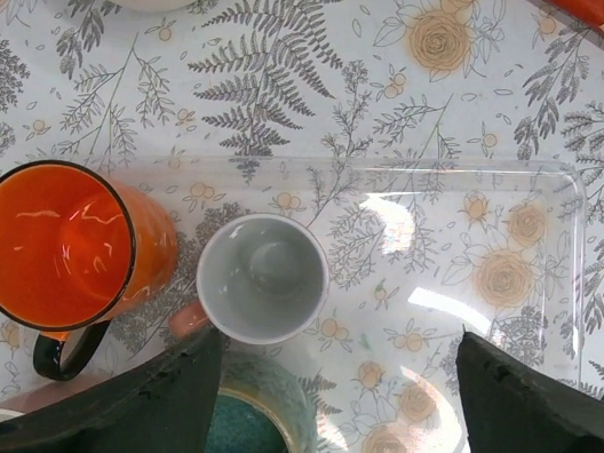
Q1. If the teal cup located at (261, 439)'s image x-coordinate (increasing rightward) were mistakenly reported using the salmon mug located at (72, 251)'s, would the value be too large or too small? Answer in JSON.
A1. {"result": "too small"}

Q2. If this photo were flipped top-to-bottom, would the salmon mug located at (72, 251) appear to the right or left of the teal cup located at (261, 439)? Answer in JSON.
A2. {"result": "left"}

